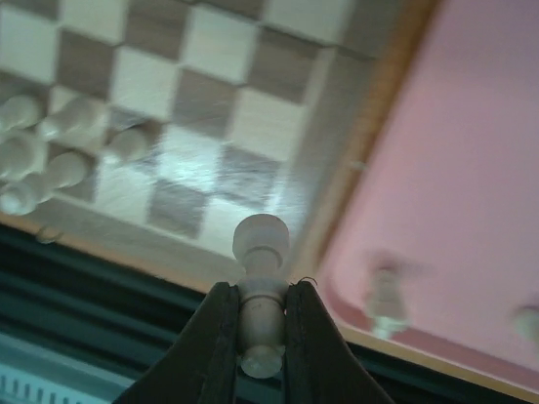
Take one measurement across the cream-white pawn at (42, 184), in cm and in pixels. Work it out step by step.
Physical size ~ 1.3 cm
Opposite edges: (36, 173), (50, 198)
Size in pixels = sqrt((50 - 36)**2 + (198 - 173)**2) = 29 px
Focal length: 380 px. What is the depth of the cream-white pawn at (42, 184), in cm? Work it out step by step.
Depth = focal length * physical size / size in pixels = 380 * 1.3 / 29 = 17.0 cm
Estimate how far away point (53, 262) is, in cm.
27.8
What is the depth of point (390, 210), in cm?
21.5
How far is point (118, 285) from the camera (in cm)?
27.5
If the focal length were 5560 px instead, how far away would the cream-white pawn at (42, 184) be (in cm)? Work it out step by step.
Depth = focal length * physical size / size in pixels = 5560 * 1.3 / 29 = 249.2 cm
